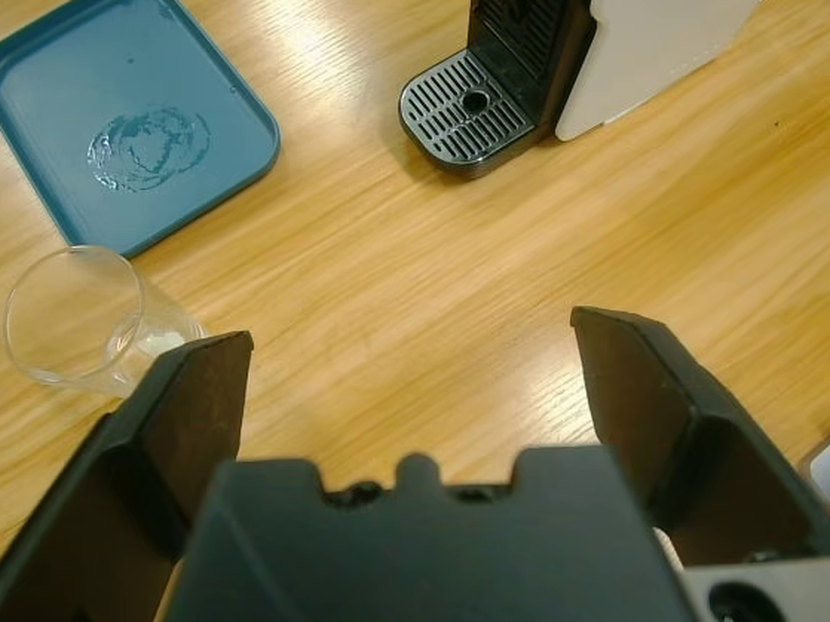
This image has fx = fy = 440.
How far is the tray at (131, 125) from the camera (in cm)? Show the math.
Real size ≈ 17.1 cm
Edges: (26, 173), (220, 54)
Apparent size = √((220 − 26)² + (173 − 54)²) = 228 px
Distance = focal length × real size ÷ apparent size = 440 × 17.1 ÷ 228 = 33.0 cm
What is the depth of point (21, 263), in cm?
31.1
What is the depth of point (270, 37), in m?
0.358
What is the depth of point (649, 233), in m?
0.320
